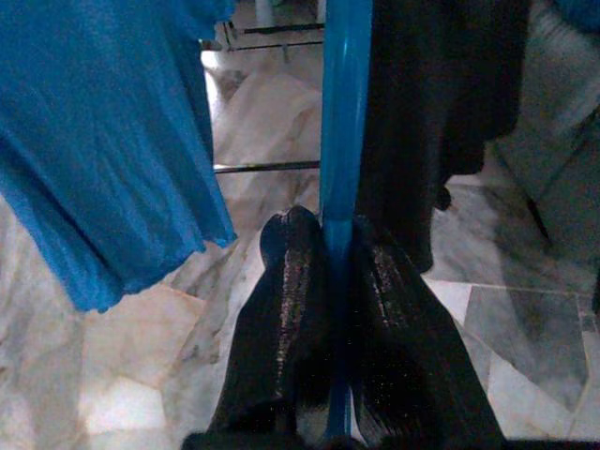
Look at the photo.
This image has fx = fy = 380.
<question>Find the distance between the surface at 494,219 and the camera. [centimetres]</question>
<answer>91 cm</answer>
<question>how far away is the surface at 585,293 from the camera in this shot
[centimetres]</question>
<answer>82 cm</answer>
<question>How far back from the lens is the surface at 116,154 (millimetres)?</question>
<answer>469 mm</answer>
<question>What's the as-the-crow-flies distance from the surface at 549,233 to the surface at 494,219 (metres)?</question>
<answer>0.12 m</answer>
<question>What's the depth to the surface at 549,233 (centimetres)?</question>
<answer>88 cm</answer>
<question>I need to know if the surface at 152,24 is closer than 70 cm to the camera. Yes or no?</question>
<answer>yes</answer>
